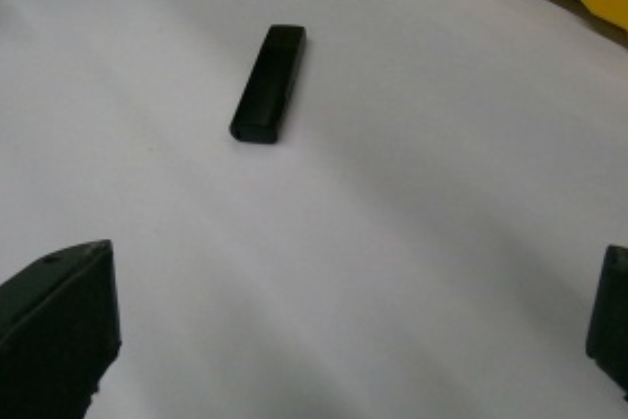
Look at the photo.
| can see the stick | yes |
